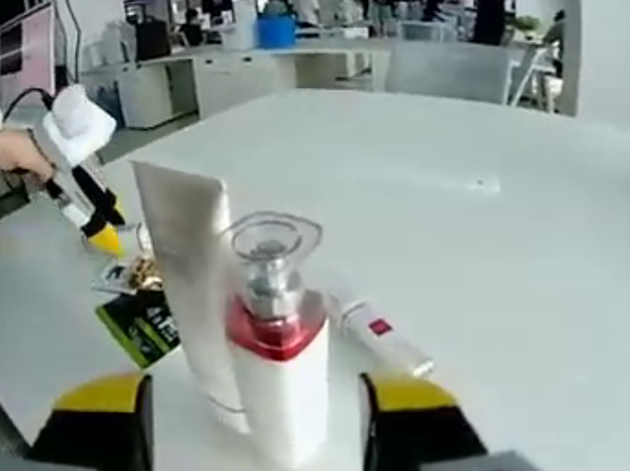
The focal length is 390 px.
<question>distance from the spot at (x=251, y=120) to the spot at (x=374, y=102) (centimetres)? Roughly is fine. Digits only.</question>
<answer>35</answer>
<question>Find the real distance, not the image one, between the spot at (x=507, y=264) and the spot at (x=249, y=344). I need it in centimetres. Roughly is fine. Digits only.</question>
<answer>33</answer>
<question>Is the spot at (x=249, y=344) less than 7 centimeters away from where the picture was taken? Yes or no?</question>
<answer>No.</answer>
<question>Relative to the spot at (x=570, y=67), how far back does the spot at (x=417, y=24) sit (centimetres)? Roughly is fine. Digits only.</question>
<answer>79</answer>
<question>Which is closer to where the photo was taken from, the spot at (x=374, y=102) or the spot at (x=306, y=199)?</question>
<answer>spot at (x=306, y=199)</answer>
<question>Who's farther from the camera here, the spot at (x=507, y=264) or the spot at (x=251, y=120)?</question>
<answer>spot at (x=251, y=120)</answer>
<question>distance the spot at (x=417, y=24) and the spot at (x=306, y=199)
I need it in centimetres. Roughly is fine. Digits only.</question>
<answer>307</answer>
